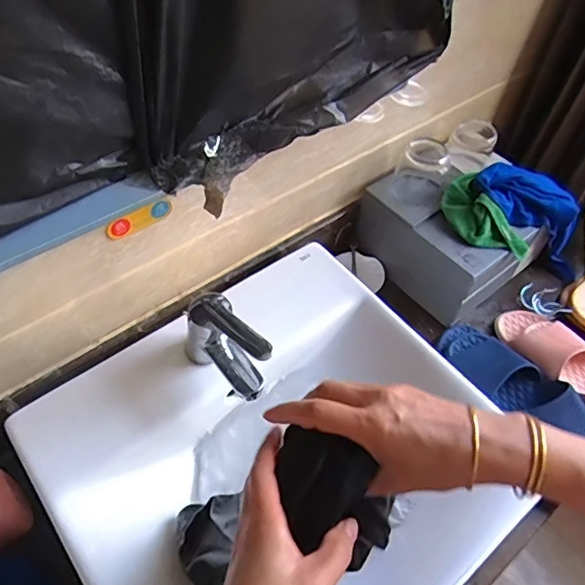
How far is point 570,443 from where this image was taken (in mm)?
313

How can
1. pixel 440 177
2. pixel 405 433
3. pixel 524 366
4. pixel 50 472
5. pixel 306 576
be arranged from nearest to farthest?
pixel 306 576, pixel 405 433, pixel 50 472, pixel 524 366, pixel 440 177

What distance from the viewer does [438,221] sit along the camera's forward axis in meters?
0.798

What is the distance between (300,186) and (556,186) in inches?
16.50

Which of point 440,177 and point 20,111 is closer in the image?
point 20,111

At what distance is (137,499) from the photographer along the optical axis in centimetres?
57.7

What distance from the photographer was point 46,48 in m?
0.380

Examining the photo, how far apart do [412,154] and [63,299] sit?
0.531 m

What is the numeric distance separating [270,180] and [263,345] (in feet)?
0.852

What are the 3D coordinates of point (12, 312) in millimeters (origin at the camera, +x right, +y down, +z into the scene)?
(-302, 21, 559)

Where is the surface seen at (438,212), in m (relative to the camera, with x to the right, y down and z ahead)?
(0.227, -0.124, 0.803)

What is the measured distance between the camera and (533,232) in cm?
78.8

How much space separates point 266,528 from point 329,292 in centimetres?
43.4

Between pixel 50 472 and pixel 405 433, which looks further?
pixel 50 472

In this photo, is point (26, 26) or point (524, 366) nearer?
point (26, 26)

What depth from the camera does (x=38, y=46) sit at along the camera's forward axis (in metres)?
0.376

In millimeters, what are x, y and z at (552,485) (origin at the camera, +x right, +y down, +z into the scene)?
(154, 114, 305)

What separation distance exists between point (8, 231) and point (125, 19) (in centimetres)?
20.9

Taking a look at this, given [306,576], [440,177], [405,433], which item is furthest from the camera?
[440,177]

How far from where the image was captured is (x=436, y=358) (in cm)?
64.8

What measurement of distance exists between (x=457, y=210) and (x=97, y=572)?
0.652 metres

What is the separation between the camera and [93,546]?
1.687ft

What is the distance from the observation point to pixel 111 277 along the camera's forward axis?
0.622 metres
